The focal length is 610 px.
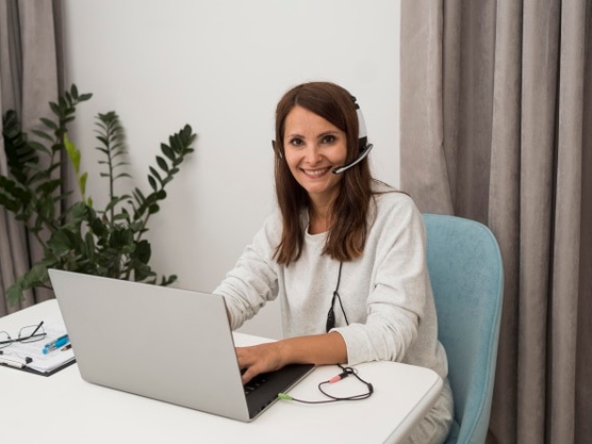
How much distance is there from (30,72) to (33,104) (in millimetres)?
147

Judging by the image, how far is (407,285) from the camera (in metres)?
1.33

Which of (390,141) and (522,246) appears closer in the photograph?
(522,246)

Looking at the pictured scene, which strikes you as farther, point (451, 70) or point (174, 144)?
point (174, 144)

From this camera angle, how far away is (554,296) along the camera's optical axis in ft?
5.57

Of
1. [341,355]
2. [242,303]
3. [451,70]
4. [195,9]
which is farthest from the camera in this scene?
[195,9]

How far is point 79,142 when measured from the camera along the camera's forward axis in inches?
121

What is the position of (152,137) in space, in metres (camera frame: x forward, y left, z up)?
(2.80, 0.65, 0.38)

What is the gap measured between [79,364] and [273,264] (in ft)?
1.85

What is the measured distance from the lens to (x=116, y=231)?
2.49 meters

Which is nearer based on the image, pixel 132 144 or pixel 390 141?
pixel 390 141

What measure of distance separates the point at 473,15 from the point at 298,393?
1.29 m

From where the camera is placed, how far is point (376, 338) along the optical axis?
1247 millimetres

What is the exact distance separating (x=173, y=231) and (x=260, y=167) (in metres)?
0.60

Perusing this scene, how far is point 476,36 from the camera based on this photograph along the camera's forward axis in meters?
1.84

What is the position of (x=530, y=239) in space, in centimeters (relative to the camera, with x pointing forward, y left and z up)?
(170, -65, -5)

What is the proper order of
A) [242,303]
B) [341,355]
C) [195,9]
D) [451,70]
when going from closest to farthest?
[341,355], [242,303], [451,70], [195,9]

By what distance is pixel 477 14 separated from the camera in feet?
5.98

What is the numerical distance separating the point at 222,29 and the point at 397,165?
93cm

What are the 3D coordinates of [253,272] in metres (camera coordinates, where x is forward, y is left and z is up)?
(1.58, 0.11, -0.13)

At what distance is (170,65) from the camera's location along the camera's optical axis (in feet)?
8.70

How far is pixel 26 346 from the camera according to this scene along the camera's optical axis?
1.36 metres

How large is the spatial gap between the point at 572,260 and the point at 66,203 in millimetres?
2477
